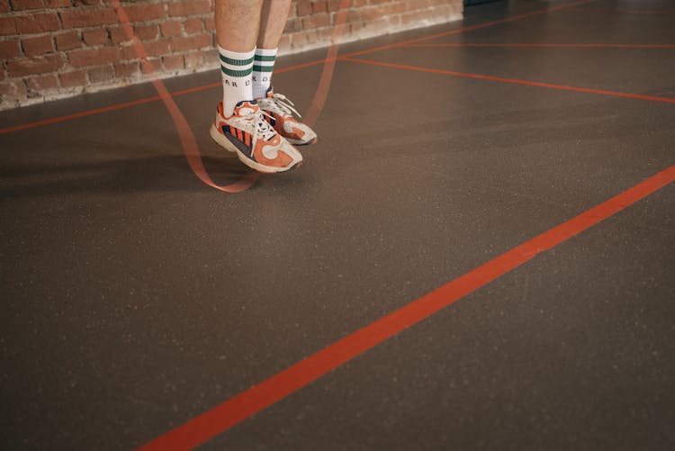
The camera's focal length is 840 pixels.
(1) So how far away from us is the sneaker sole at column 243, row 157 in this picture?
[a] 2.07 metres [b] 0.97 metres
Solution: [a]
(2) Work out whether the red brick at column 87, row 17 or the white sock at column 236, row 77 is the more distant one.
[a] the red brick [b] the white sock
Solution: [a]
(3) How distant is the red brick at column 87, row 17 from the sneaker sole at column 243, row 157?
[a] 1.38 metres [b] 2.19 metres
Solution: [a]
